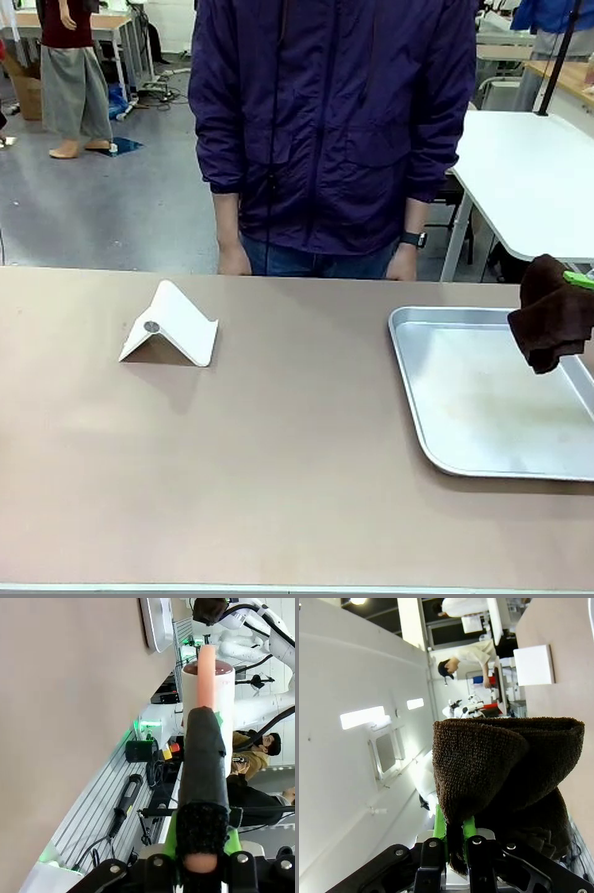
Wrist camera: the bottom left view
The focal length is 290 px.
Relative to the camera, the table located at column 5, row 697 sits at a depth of 29.4 centimetres.
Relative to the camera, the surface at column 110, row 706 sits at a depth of 56.1 centimetres.
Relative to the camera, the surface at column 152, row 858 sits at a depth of 10.0 centimetres.
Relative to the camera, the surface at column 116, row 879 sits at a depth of 9.1 centimetres.
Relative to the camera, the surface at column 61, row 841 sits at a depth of 60.6 centimetres.
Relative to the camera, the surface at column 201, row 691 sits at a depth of 17.3 centimetres.
